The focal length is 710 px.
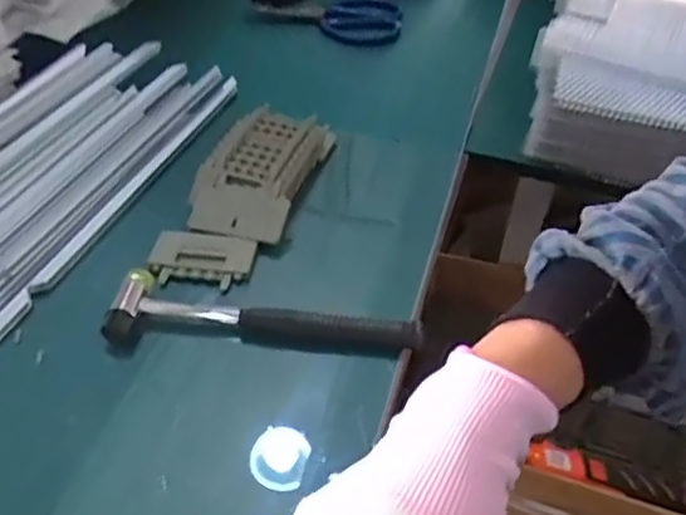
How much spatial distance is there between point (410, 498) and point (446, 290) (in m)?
0.69

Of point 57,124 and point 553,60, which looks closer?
point 553,60

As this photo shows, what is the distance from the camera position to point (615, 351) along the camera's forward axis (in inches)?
11.55

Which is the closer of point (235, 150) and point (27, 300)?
point (27, 300)

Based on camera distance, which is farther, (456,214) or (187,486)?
(456,214)

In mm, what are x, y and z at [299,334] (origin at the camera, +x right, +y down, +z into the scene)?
(-33, 60, 545)

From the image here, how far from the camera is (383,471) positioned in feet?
0.85

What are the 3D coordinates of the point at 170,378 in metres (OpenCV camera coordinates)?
(-0.206, 0.145, 0.843)

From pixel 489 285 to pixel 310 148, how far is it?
345 mm

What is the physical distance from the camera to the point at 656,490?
28.40 inches

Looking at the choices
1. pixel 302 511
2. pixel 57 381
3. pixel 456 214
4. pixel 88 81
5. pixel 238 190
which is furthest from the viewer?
pixel 456 214

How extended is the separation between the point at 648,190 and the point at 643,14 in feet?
1.79

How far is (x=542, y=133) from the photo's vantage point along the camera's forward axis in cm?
68.7

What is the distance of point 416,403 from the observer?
281 mm

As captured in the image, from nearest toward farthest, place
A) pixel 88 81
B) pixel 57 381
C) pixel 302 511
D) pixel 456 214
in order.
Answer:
pixel 302 511 < pixel 88 81 < pixel 57 381 < pixel 456 214

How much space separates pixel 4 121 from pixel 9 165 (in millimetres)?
45

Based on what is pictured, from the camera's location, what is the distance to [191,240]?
24.17 inches

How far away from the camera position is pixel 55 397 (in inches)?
32.06

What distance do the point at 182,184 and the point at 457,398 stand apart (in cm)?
45.5

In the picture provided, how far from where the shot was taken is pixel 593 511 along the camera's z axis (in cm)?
68.6

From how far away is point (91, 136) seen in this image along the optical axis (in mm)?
695

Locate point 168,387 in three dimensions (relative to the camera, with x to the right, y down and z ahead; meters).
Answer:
(-0.208, 0.155, 0.845)

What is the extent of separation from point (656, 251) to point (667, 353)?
4.1 centimetres
